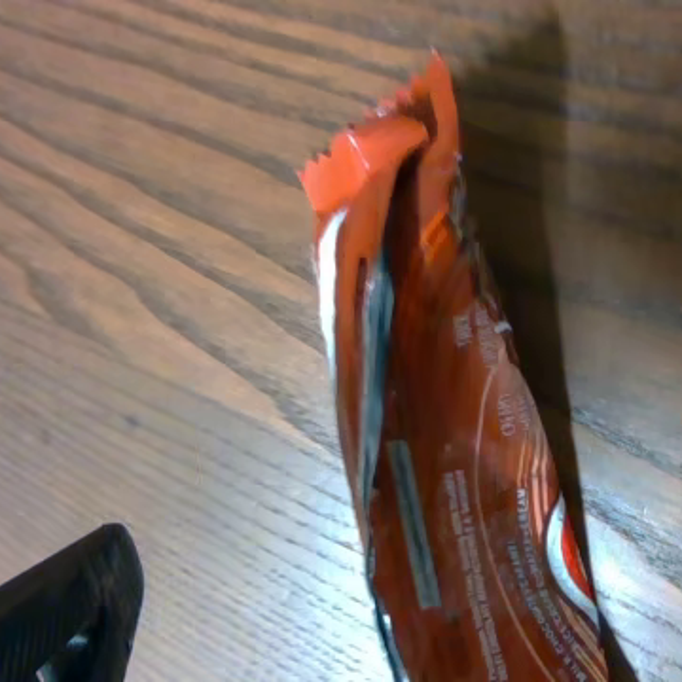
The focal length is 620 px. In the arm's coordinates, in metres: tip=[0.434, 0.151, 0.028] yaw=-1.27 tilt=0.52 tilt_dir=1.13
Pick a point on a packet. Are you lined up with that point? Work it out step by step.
Packet: pixel (482, 590)
Going straight down, the gripper lands at: (463, 530)
Offset right in the picture ≈ 0.002 m
Offset up in the picture ≈ -0.012 m
Picture right, in the arm's axes = (cos(yaw), sin(yaw)) = (cos(-1.27), sin(-1.27)) = (0.296, -0.955)
Picture up, in the arm's axes = (-sin(yaw), cos(yaw)) = (0.955, 0.296)
Move = offset right × picture right + offset up × picture up = 0.002 × (0.296, -0.955) + (-0.012) × (0.955, 0.296) = (-0.011, -0.005) m
New position = tip + move = (0.434, 0.151) + (-0.011, -0.005) = (0.423, 0.146) m
Length of the move = √((-0.011)² + (-0.005)²) = 0.012 m
Lined up (within 0.02 m)? 0.012 < 0.02, so yes
